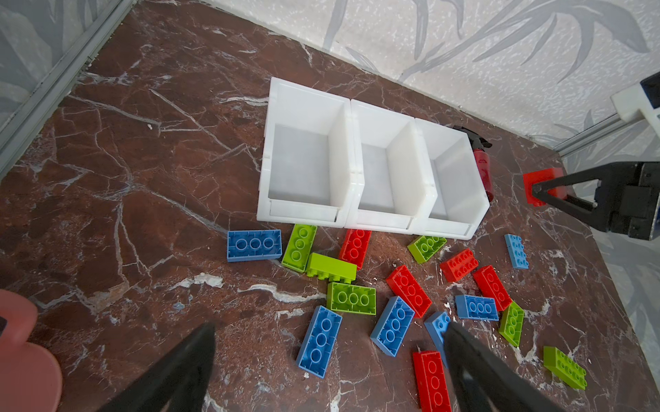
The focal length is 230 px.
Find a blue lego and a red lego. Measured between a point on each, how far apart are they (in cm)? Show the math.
Blue lego: pixel (251, 245), depth ≈ 29.2 cm
Red lego: pixel (427, 361), depth ≈ 31.0 cm
Gap in the image plane ≈ 27.5 cm
Depth gap = 31.0 − 29.2 = 1.8 cm
Total distance = √(gap in the image plane² + depth gap²) = √(27.5² + 1.8²) = 27.6 cm
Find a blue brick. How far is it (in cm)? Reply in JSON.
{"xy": [317, 346], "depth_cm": 27.4}
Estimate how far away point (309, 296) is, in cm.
30.7
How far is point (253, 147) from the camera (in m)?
0.361
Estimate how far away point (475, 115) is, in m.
0.666
